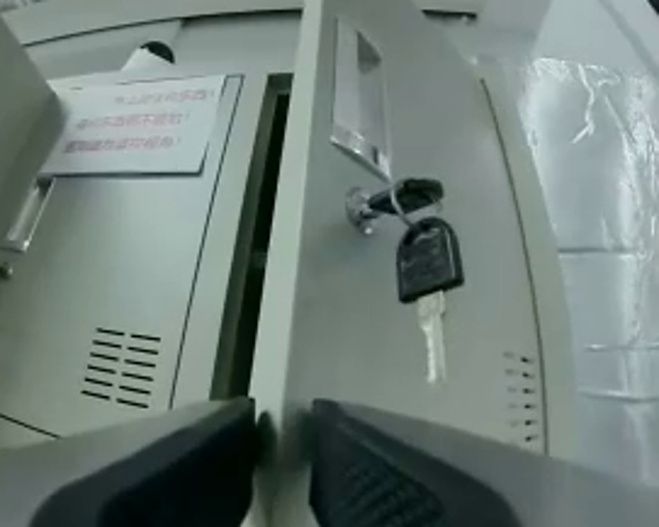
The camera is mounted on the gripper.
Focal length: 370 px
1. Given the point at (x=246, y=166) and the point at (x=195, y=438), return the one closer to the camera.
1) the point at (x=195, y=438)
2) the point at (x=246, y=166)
1
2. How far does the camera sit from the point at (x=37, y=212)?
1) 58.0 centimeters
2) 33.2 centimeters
2
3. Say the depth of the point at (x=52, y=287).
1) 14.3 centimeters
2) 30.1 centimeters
2
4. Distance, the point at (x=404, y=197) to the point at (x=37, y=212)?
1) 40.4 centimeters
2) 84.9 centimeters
1
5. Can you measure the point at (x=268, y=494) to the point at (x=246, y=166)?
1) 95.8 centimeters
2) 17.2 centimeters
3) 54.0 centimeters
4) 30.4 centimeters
4
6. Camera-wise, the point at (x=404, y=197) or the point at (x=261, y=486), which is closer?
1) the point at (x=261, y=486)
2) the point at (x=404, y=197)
1
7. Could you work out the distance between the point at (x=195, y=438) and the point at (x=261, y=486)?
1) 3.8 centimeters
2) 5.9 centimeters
1
